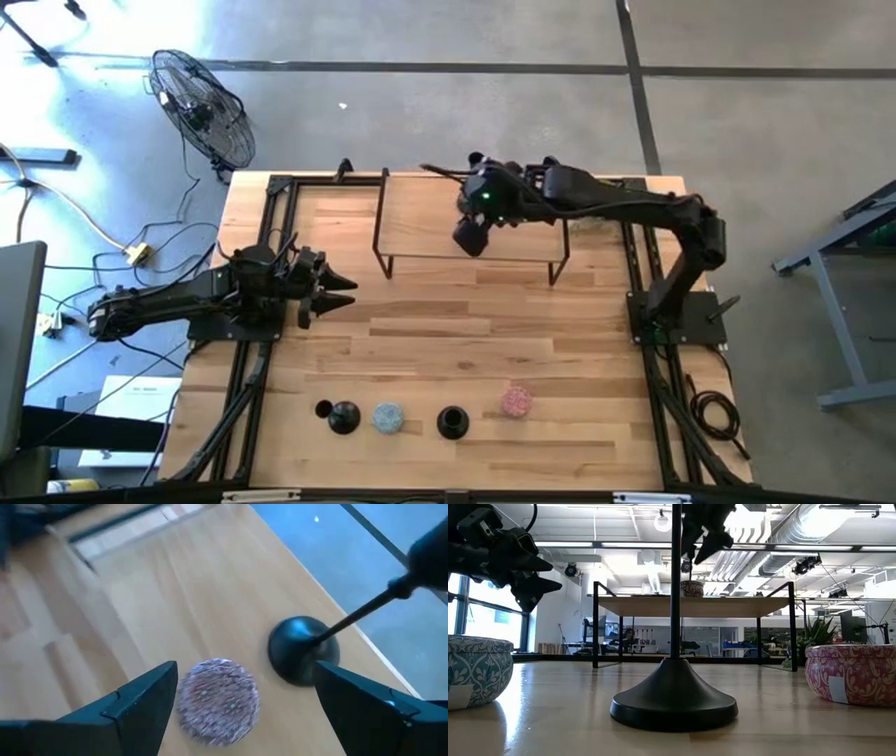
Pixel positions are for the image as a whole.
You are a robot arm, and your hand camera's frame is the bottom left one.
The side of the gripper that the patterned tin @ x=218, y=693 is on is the left.
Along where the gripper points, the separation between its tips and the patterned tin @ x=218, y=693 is 4.1 centimetres.
